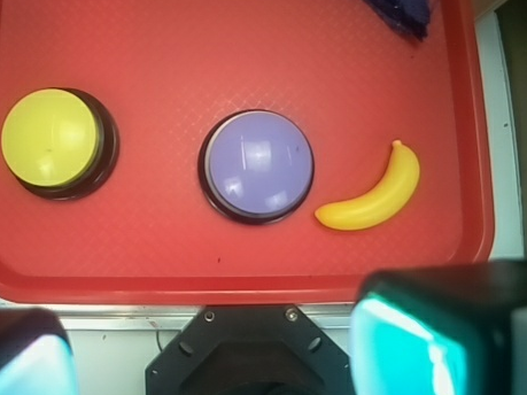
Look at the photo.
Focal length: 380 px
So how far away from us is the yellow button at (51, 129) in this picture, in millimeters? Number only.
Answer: 261
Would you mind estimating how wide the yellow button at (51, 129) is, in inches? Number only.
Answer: 2.8
